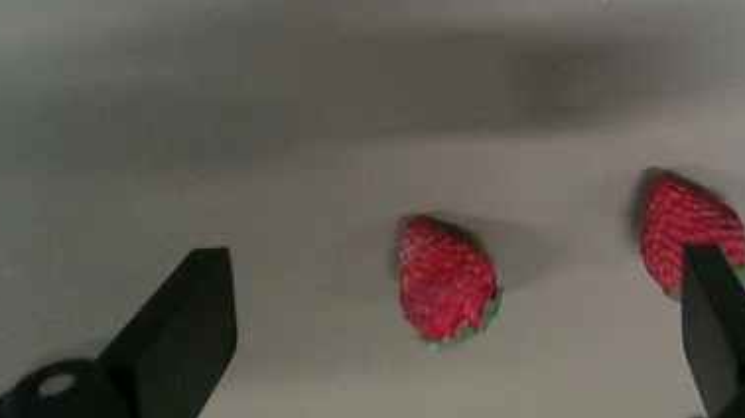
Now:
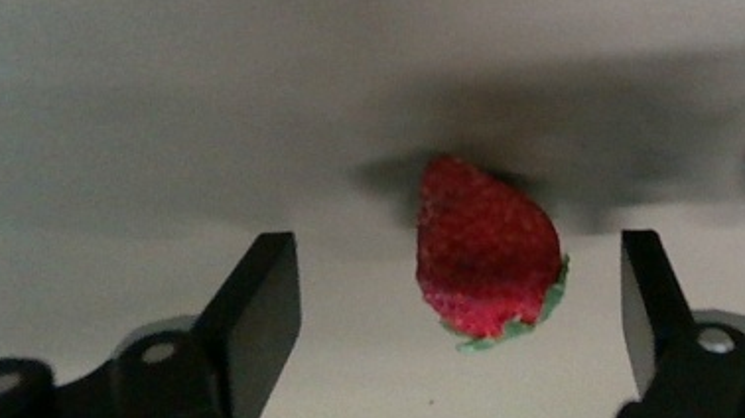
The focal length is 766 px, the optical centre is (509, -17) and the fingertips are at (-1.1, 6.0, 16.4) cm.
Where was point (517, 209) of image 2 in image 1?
[466, 250]
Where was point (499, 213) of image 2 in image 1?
[454, 253]
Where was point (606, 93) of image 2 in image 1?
[521, 171]
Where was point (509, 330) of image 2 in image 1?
[461, 332]
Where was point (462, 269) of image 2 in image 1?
[429, 291]
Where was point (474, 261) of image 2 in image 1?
[437, 285]
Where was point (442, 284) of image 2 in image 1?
[416, 302]
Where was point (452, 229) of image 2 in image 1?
[420, 258]
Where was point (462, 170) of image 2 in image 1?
[427, 222]
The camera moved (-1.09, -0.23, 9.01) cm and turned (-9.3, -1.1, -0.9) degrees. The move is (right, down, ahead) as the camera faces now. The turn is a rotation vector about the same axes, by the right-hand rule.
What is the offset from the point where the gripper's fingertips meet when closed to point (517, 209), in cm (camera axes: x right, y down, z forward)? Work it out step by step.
Match in image 1: (466, 250)
Lens distortion: small
With the camera's turn undone = (466, 250) rotated by (9.3, 1.1, 0.9) degrees = (479, 116)
Shift in y = 116 − 209 = -93 px
Pixels from centre = 116 − (-17) = 133 px
Depth = (focal length × move down − pixels from centre × move ahead) / shift = (766 × (-0.23) − 133 × 9.01) / (-93) = (-176.18 − 1198.33) / (-93) = -1374.51 / (-93) = 14.8 cm
Right of the camera = (x − centre x) × depth / focal length = (517 − 509) × 14.8 / 766 = 0.2 cm
Down from the camera = (y − centre y) × depth / focal length = (209 − (-17)) × 14.8 / 766 = 4.4 cm
Offset = (right, down, depth) − fingertips = (0.2, 4.4, 14.8) − (-1.1, 6.0, 16.4) = (1.3, -1.6, -1.6) cm
Is that point where the fingertips would close? maybe
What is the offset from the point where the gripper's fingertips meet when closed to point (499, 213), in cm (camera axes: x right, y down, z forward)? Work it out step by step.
Match in image 1: (454, 253)
Lens distortion: small
With the camera's turn undone = (454, 253) rotated by (9.3, 1.1, 0.9) degrees = (468, 119)
Shift in y = 119 − 213 = -94 px
Pixels from centre = 119 − (-17) = 136 px
Depth = (focal length × move down − pixels from centre × move ahead) / shift = (766 × (-0.23) − 136 × 9.01) / (-94) = (-176.18 − 1225.36) / (-94) = -1401.54 / (-94) = 14.9 cm
Right of the camera = (x − centre x) × depth / focal length = (499 − 509) × 14.9 / 766 = -0.2 cm
Down from the camera = (y − centre y) × depth / focal length = (213 − (-17)) × 14.9 / 766 = 4.5 cm
Offset = (right, down, depth) − fingertips = (-0.2, 4.5, 14.9) − (-1.1, 6.0, 16.4) = (0.9, -1.5, -1.5) cm
Is that point where the fingertips would close? maybe
